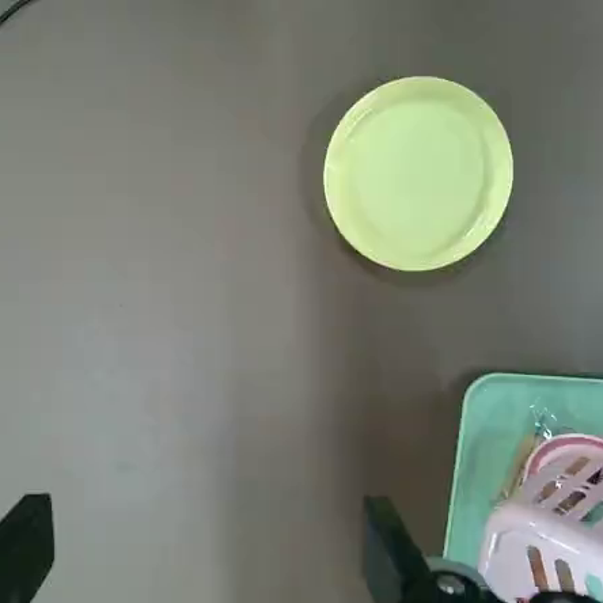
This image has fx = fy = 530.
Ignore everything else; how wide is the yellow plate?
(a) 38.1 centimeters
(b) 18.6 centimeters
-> b
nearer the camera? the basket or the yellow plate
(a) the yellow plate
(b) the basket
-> b
